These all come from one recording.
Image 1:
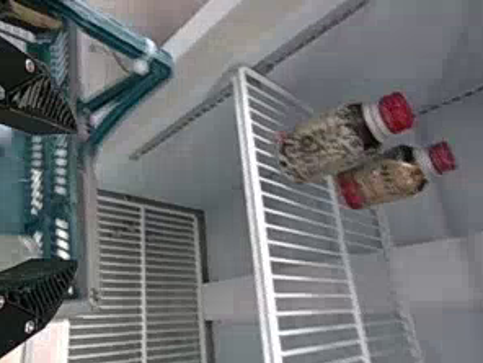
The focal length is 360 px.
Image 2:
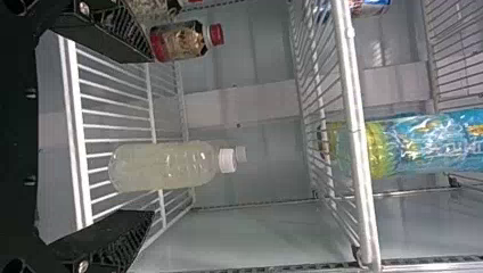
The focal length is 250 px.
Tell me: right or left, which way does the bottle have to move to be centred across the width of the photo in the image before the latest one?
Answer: left
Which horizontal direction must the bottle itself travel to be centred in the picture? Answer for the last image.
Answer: right
